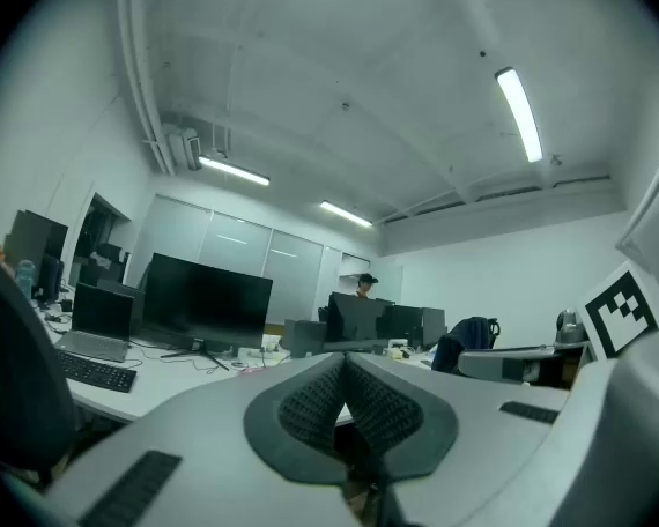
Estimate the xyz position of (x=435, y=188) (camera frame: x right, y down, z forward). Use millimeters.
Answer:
(2298, -1663, 3311)

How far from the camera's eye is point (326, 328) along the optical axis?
3.435 ft

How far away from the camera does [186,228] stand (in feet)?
9.46

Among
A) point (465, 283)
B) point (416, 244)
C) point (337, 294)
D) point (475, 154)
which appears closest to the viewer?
point (337, 294)

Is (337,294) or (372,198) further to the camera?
(372,198)

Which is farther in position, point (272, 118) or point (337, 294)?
point (272, 118)

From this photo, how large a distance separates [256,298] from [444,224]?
424.2 cm

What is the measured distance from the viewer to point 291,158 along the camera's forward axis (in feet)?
10.98

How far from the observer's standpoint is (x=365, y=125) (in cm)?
233.4

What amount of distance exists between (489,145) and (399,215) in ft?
10.17

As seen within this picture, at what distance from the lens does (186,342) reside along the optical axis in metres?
0.76

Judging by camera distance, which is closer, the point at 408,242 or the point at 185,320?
the point at 185,320

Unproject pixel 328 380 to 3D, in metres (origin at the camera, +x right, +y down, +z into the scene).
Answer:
(-0.001, 0.065, 0.087)

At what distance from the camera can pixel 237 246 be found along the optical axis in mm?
3352

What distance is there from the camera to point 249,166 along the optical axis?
357.5cm

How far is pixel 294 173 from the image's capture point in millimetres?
3826

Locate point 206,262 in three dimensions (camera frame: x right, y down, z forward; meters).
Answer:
(-2.342, -0.017, 3.016)

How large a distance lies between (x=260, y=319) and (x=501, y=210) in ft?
13.85

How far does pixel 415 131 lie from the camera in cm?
208.8

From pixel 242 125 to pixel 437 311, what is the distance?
13.686ft

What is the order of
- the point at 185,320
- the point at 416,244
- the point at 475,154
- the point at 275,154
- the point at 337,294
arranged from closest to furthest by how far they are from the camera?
the point at 185,320 → the point at 337,294 → the point at 475,154 → the point at 275,154 → the point at 416,244

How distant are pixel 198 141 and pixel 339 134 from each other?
251.0cm

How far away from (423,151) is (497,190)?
73.36 inches
